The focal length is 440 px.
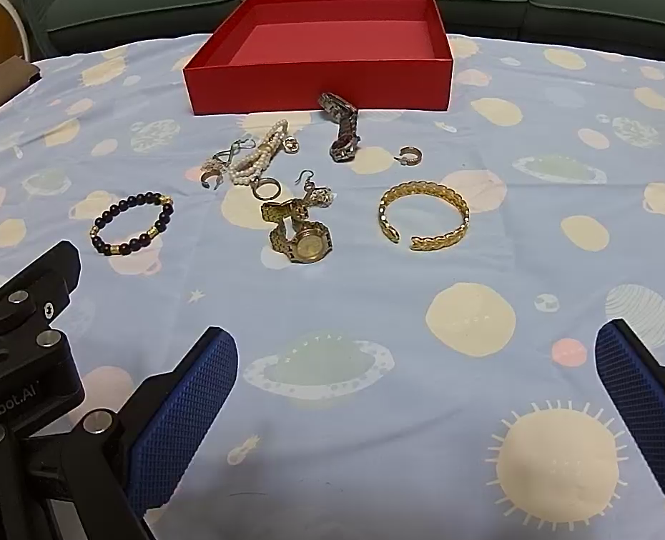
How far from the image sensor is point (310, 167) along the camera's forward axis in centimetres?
32.2

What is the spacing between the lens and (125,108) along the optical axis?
415 mm

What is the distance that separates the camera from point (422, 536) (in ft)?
0.532

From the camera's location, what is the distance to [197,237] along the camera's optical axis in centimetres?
28.7

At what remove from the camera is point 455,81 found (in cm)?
38.6

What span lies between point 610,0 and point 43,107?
45.21 inches

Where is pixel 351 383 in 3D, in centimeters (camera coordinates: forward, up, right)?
(21.3, -5.6, 0.8)

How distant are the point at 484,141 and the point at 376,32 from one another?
0.257 metres

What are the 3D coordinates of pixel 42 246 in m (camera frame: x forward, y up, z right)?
(0.294, 0.007, -0.232)

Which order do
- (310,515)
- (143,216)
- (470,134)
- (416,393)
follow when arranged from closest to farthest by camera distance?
(310,515) → (416,393) → (143,216) → (470,134)

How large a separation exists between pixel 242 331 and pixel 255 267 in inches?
1.77

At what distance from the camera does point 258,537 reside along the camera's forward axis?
0.169 metres

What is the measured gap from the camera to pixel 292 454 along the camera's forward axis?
19.3 cm

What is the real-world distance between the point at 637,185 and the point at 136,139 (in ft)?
1.434

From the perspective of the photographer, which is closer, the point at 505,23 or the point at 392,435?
the point at 392,435

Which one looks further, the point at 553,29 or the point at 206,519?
the point at 553,29

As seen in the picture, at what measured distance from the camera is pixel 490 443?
18.4cm

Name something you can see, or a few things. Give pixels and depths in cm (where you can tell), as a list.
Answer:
- silver watch (347, 127): 34.2 cm
- gold cuff bangle (425, 216)
- empty red tray (319, 86): 35.1 cm
- dark bead bracelet (131, 226)
- gold watch (301, 237): 26.9 cm
- pearl strand (259, 158)
